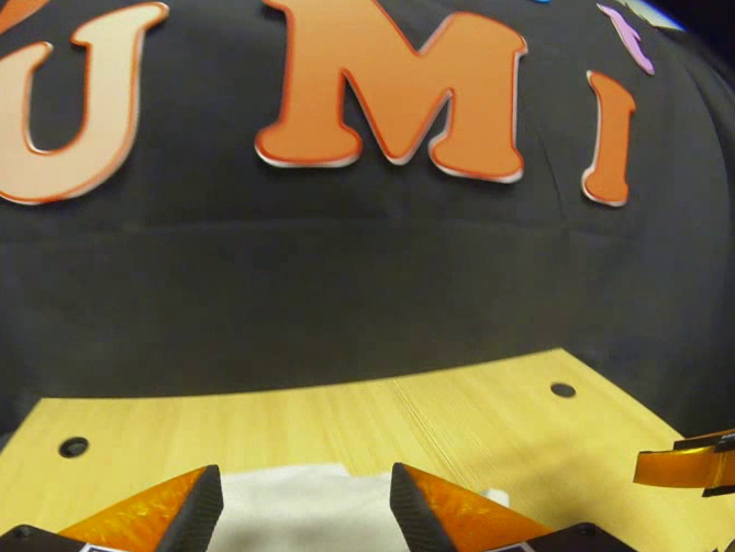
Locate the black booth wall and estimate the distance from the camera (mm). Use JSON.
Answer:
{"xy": [307, 273], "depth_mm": 442}

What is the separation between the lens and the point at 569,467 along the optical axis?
0.330 metres

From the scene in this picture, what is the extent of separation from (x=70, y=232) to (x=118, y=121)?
0.570 feet

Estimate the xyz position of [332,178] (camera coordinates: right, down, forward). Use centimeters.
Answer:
(-3.8, -13.1, 40.2)

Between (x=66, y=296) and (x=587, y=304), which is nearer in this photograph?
(x=66, y=296)

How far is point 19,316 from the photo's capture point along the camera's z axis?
0.326 metres

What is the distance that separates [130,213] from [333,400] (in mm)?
409

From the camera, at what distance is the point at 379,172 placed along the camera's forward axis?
411mm

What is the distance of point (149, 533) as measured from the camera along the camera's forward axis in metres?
0.062

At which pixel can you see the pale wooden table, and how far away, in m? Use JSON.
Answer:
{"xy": [459, 419], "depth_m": 0.450}

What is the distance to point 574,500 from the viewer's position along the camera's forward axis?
0.905 feet

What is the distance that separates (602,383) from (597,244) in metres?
0.275

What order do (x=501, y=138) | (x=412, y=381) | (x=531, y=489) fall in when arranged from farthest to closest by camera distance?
(x=412, y=381) → (x=501, y=138) → (x=531, y=489)

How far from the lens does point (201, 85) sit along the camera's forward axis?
32.3 centimetres

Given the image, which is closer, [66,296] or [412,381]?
[66,296]

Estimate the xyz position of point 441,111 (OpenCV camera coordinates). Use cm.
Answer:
(9.6, -22.6, 37.9)

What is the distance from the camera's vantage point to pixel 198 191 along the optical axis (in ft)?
1.214

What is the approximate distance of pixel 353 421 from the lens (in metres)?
0.446

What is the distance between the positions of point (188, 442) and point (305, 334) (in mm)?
237
